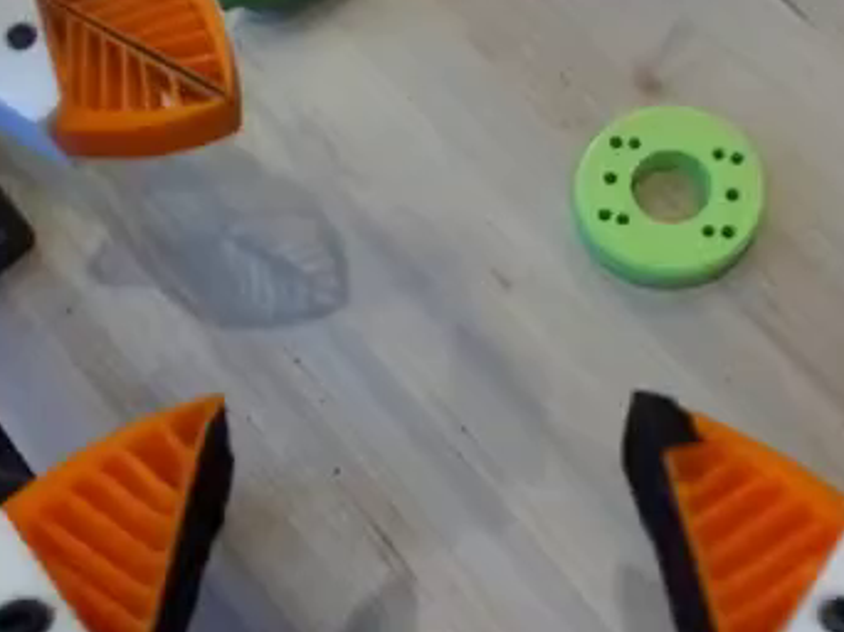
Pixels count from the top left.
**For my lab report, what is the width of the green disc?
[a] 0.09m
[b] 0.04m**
a

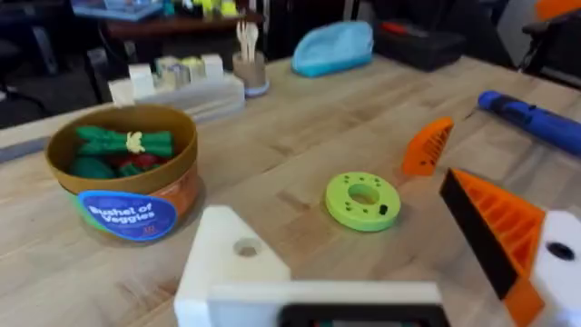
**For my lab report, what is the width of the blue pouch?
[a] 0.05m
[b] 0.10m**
b

